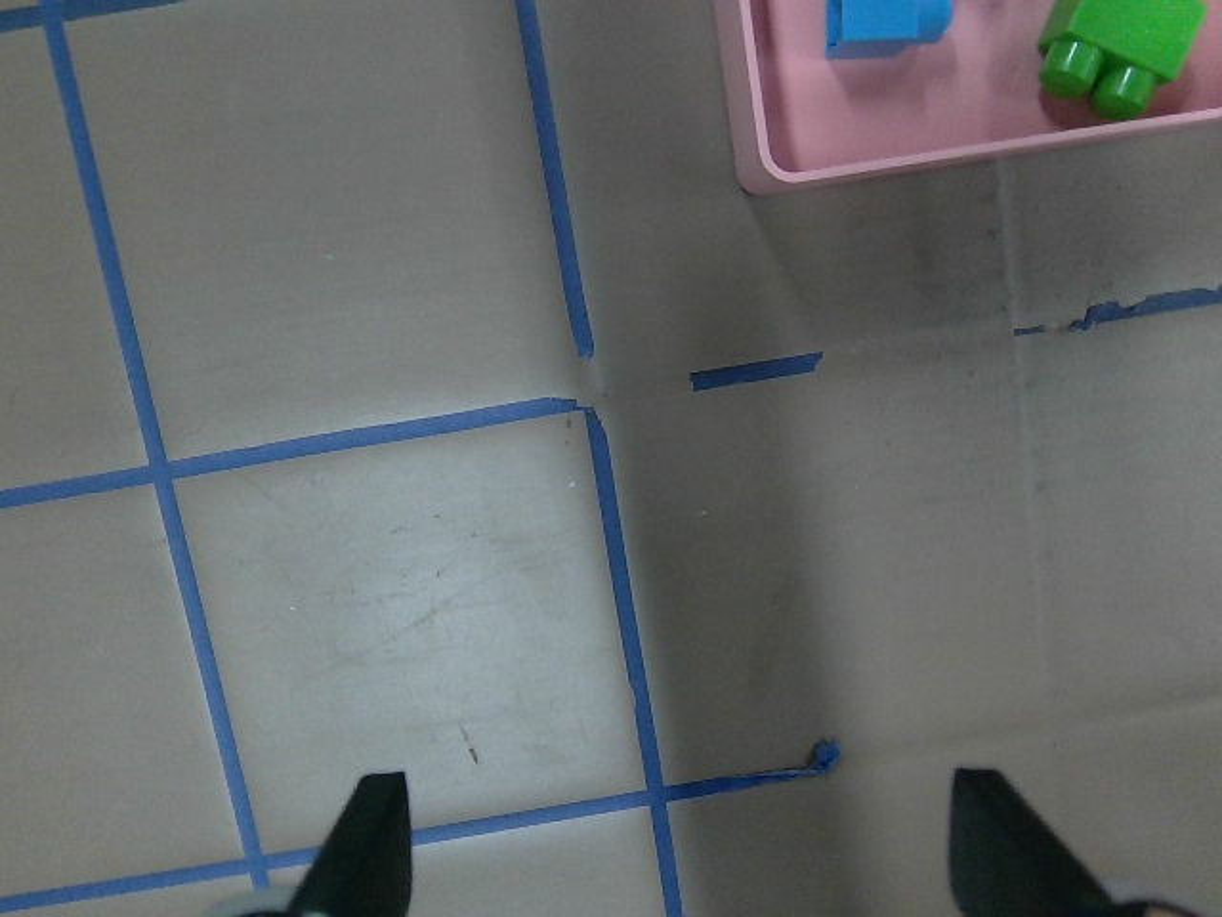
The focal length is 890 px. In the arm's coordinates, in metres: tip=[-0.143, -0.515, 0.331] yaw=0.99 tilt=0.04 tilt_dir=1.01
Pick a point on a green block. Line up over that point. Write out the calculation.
Green block: pixel (1110, 48)
Where the gripper would land: (617, 497)
Offset right in the image ≈ 0.248 m
Offset up in the image ≈ 0.223 m
Image right, in the arm's axes = (cos(yaw), sin(yaw)) = (cos(0.99), sin(0.99)) = (0.549, 0.836)
Image up, in the arm's axes = (-sin(yaw), cos(yaw)) = (-0.836, 0.549)
Move = offset right × image right + offset up × image up = 0.248 × (0.549, 0.836) + 0.223 × (-0.836, 0.549) = (-0.050, 0.330) m
New position = tip + move = (-0.143, -0.515) + (-0.050, 0.330) = (-0.193, -0.185) m
Length of the move = √((-0.050)² + 0.330²) = 0.334 m
Lined up already (within 0.02 m)? 0.334 ≥ 0.02, so no
